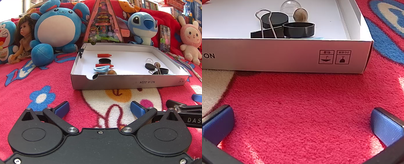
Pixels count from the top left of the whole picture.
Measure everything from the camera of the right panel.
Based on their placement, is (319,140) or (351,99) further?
(351,99)

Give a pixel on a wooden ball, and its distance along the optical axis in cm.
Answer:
[300,15], 24.6 cm

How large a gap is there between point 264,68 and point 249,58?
0.02m

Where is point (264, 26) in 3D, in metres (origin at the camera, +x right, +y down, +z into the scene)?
(-0.045, -0.064, 0.243)

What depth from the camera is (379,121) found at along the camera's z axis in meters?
0.13

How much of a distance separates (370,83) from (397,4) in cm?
21.2

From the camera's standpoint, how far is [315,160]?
5.24 inches

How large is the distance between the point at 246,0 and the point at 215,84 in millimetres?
180

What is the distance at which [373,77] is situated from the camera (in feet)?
0.62

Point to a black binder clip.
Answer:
[266,31]

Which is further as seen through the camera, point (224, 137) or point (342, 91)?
point (342, 91)

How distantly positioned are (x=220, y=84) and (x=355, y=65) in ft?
0.39

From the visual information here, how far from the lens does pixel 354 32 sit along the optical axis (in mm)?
221

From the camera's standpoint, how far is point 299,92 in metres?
0.18

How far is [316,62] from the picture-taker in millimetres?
182

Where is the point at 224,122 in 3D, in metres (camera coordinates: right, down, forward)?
(-0.049, 0.026, 0.129)

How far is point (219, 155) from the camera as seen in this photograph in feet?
0.22

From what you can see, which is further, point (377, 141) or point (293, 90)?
point (293, 90)

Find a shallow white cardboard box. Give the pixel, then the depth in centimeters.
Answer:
[249, 58], 17.9 centimeters

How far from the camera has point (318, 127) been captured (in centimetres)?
15.2
